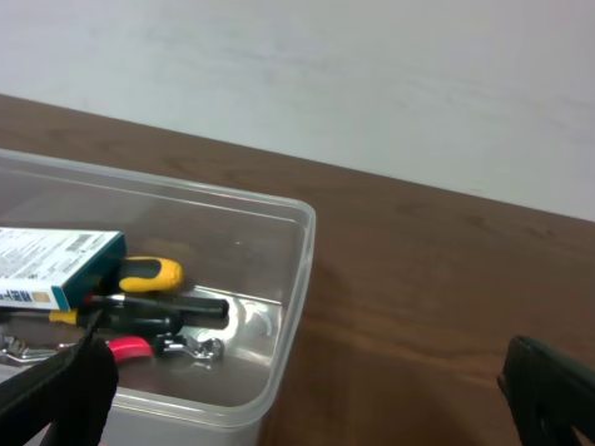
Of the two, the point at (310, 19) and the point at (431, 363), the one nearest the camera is the point at (431, 363).
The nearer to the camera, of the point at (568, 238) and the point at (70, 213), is the point at (70, 213).
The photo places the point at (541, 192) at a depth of 0.56 m.
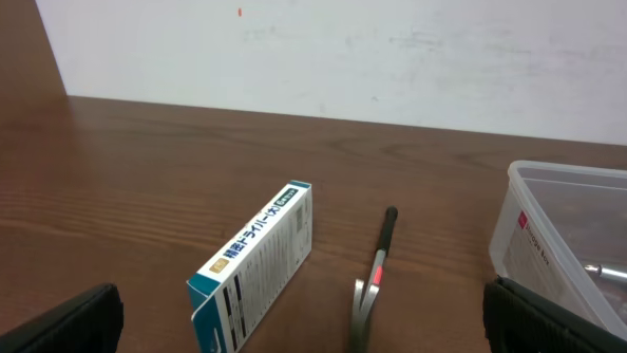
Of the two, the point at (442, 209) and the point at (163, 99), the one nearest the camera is the point at (442, 209).
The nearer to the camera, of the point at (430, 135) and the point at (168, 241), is the point at (168, 241).
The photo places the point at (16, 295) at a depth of 0.28 m.
